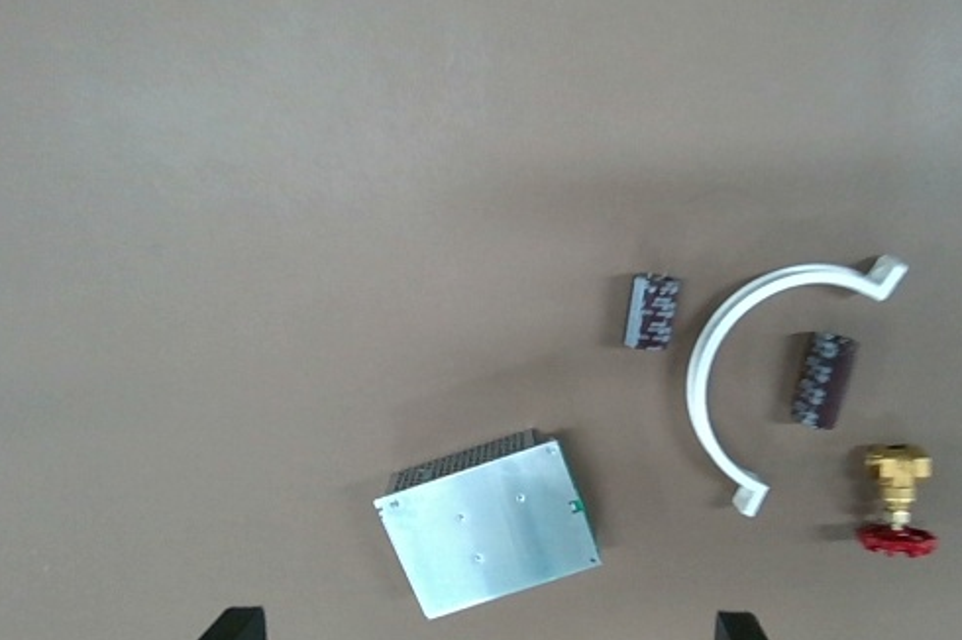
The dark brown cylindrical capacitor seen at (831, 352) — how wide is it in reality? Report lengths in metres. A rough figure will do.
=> The dark brown cylindrical capacitor seen at (831, 352): about 0.03m.
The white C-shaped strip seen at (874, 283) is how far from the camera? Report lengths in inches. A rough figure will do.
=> I'd estimate 19in.
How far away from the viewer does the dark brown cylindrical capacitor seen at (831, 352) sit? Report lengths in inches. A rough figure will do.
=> 20in.
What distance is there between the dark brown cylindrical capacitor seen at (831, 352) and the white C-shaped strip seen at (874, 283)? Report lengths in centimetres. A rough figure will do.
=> Straight line: 5cm.
